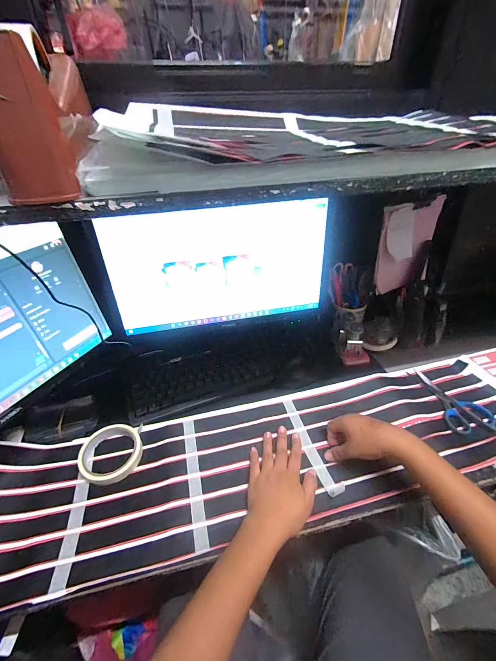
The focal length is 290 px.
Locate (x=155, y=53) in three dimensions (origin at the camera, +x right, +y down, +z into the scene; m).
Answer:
(-0.435, -1.292, 1.369)

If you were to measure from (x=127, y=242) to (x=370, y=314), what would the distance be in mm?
517

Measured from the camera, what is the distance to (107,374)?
0.527 m

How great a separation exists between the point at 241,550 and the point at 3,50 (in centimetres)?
49.2

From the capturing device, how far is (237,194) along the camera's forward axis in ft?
0.887

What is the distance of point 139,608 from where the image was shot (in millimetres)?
591

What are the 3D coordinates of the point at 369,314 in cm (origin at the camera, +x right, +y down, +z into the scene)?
(27.2, -3.5, 65.3)

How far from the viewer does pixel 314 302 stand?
63.8 centimetres

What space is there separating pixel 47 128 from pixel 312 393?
1.788ft

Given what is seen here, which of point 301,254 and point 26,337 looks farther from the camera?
point 301,254

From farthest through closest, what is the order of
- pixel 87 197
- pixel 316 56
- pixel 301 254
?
pixel 316 56 > pixel 301 254 > pixel 87 197

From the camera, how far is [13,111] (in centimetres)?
20.7

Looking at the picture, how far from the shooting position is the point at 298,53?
6.917 ft

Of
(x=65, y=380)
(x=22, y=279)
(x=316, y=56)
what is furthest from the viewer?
(x=316, y=56)

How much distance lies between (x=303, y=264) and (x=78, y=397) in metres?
0.490

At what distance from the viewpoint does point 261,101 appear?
469 millimetres

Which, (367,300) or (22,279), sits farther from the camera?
(367,300)

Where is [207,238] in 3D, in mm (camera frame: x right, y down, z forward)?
(-73, -167, 526)

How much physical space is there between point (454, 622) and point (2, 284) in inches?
51.14

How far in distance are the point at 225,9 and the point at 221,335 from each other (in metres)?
1.634

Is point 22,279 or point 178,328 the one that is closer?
point 22,279

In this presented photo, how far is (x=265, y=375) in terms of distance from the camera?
0.593 metres

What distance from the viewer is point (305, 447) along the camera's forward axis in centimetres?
47.8
